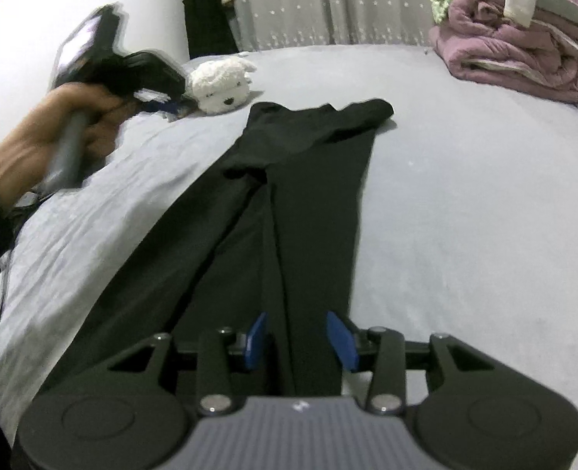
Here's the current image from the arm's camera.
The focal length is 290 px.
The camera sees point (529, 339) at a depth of 5.6 in.
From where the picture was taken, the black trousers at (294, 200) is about 11.3 in away.
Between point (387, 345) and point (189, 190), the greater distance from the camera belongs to point (189, 190).
